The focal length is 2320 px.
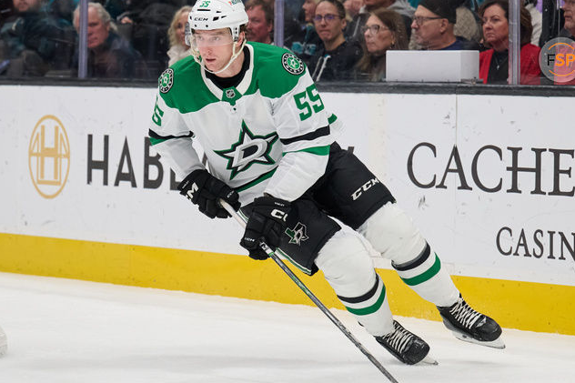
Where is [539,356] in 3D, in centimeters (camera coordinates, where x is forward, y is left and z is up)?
(774, -84, -55)

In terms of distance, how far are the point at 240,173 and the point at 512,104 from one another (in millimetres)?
1611

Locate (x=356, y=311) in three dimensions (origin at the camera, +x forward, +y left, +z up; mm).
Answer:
(7095, -210, -367)

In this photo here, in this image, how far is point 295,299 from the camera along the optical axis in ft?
31.9

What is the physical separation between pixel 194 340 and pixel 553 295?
51.6 inches

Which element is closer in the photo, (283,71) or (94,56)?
(283,71)

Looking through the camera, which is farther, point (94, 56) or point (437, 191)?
point (94, 56)

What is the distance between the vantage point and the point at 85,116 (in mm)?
10911

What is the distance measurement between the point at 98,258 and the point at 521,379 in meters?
4.25

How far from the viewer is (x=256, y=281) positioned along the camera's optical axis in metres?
9.98

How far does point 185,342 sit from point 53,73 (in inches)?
131

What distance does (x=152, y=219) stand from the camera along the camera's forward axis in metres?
10.6

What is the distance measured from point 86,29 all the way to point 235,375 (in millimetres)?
4280

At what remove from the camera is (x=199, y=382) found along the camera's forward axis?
6916mm

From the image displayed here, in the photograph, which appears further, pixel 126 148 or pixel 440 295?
pixel 126 148

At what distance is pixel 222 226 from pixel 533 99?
2093mm

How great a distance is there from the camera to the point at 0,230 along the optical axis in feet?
38.0

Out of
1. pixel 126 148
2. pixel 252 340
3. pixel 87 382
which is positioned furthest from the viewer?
pixel 126 148

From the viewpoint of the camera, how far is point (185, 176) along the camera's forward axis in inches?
289

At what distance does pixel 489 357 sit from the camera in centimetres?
772

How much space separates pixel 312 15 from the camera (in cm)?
987

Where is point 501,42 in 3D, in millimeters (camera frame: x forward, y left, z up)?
(8899, -821, 572)

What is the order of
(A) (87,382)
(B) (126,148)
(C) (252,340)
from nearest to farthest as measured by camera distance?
1. (A) (87,382)
2. (C) (252,340)
3. (B) (126,148)
